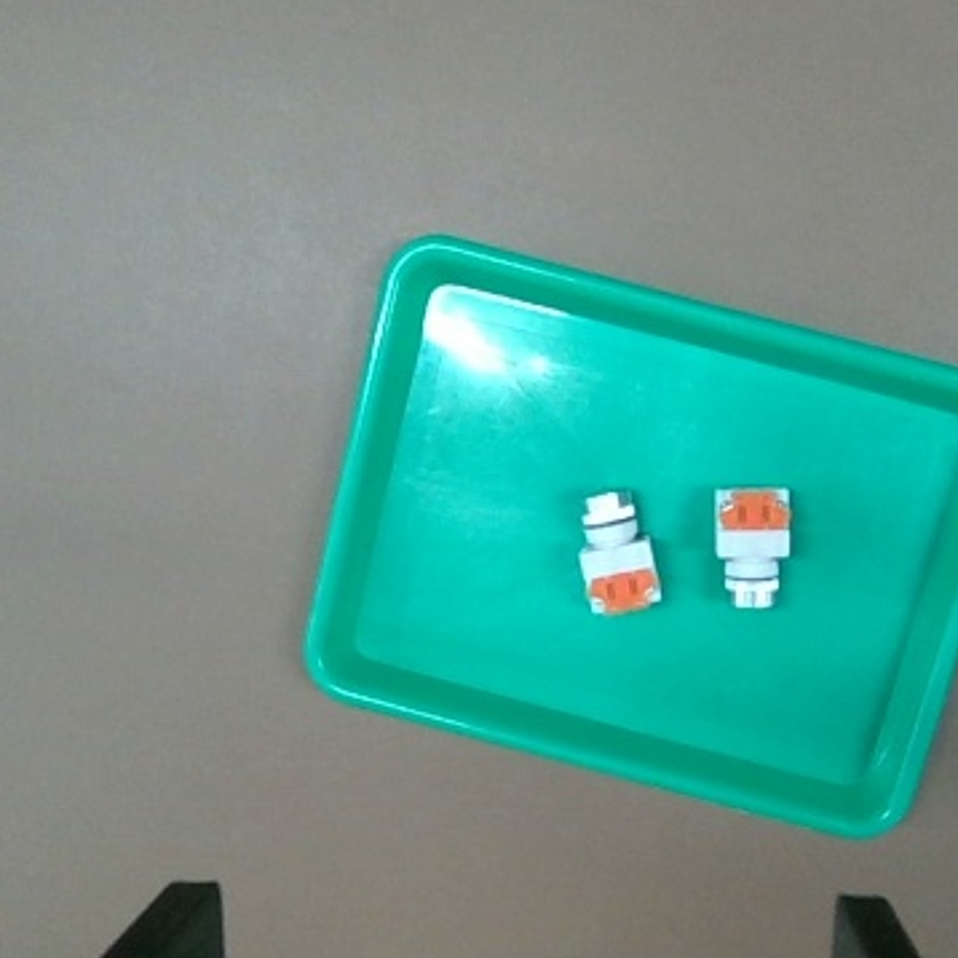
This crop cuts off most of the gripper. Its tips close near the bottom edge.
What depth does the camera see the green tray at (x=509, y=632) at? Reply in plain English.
58 centimetres.
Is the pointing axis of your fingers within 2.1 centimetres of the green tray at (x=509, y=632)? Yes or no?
no
